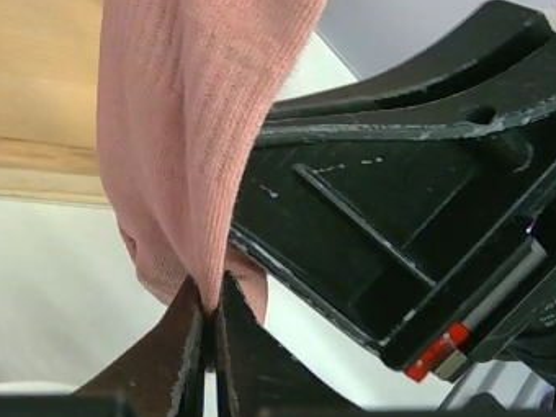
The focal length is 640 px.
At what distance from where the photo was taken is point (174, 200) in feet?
0.427

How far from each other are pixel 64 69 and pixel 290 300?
0.239m

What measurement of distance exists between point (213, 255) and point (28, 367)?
295mm

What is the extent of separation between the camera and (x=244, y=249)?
0.156 metres

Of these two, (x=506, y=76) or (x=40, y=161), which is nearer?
(x=506, y=76)

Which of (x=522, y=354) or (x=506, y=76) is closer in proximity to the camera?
(x=506, y=76)

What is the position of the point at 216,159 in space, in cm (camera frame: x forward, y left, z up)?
(11.0, 1.1, 0.8)

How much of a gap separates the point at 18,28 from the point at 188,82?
1.336ft

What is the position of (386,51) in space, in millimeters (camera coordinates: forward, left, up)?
(650, -107, 156)

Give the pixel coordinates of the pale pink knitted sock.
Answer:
[188, 56]

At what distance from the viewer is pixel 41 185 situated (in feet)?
1.290

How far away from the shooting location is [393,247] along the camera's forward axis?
16.9 centimetres

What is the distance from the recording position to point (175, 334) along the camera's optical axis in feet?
0.340

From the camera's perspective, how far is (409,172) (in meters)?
0.164

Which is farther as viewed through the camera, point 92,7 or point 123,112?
point 92,7

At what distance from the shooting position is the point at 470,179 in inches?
6.69

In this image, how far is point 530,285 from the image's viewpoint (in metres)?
0.173

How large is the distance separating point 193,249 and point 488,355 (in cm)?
9.5
